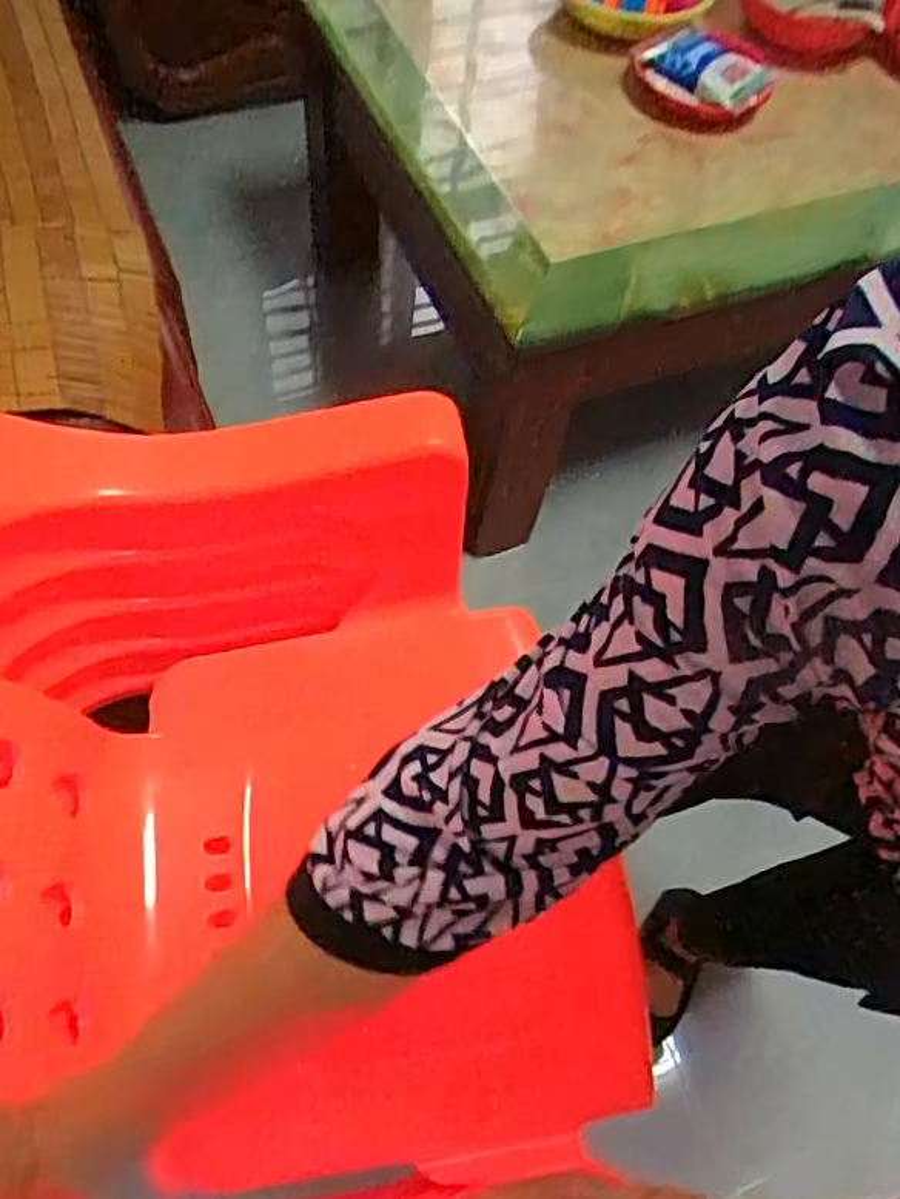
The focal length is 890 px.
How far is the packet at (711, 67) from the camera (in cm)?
124.4
